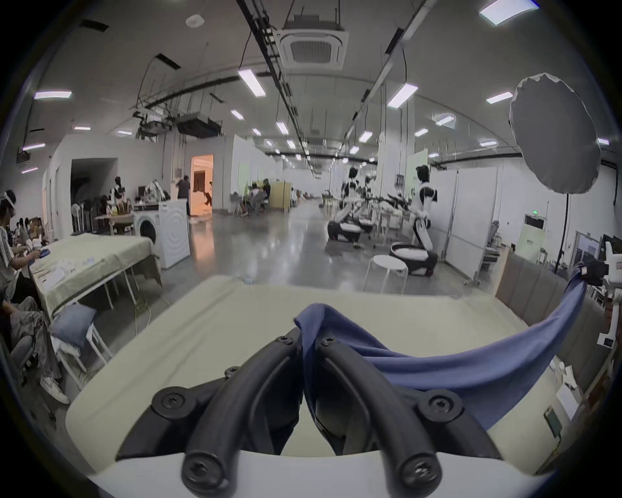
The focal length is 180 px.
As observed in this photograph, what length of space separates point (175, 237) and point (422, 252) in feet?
11.246

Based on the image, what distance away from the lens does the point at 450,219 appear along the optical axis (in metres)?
2.816

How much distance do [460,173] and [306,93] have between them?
20.650ft

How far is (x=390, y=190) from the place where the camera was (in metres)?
5.460

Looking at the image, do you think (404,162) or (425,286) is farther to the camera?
(404,162)

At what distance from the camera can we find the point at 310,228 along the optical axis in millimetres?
5051

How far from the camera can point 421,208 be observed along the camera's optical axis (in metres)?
2.177

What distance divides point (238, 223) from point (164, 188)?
3874mm

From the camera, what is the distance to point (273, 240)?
370.4 centimetres

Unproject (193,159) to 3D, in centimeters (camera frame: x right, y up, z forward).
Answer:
(-482.6, 372.1, 594.5)

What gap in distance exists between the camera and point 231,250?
289.7 centimetres

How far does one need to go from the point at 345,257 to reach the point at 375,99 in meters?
6.161

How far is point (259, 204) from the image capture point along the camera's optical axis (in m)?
6.681

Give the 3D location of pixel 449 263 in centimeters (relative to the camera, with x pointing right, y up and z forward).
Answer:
(259.3, -25.5, 281.6)

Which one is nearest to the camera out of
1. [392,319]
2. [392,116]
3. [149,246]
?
[392,319]

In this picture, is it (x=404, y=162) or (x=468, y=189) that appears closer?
(x=468, y=189)

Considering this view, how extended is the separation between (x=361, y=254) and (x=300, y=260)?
116.4 cm

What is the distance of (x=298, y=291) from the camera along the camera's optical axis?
3.134 ft

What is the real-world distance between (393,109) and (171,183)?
8403mm

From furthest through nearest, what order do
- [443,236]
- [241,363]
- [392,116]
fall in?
[392,116] → [443,236] → [241,363]

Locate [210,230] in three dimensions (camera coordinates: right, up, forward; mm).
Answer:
(-2501, 484, 4126)

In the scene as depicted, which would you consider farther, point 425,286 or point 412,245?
point 412,245

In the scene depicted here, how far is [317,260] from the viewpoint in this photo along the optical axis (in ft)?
9.195
